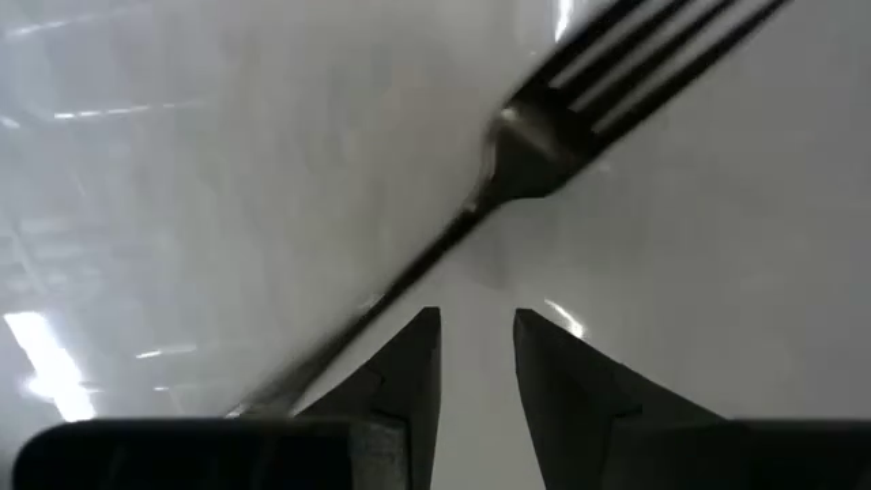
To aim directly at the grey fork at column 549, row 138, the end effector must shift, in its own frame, up.
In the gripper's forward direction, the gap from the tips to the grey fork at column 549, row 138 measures 1.0 cm.
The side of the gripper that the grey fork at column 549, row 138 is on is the right.
